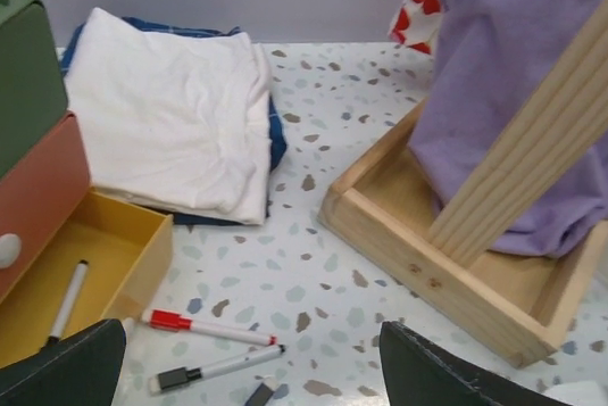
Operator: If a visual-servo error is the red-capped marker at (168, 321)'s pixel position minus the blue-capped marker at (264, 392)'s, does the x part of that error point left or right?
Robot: left
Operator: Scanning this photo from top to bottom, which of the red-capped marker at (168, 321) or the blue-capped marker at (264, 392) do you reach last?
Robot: the blue-capped marker
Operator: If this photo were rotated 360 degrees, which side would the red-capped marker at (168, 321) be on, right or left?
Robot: left
